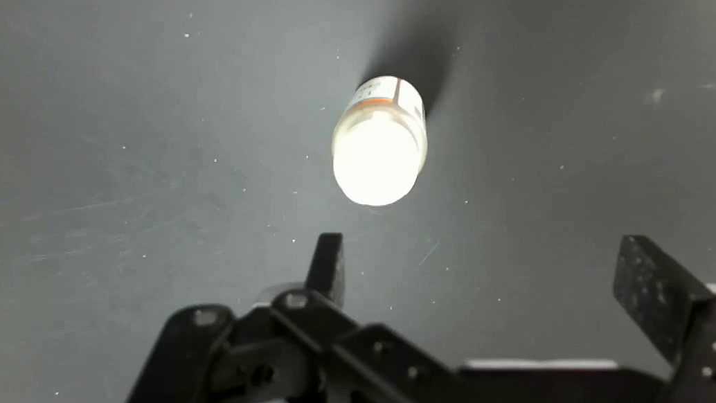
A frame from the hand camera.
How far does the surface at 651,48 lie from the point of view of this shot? 0.309 m
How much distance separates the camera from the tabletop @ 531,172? 0.351 m
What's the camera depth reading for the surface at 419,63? 0.328 m
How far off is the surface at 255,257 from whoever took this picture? 0.402 m
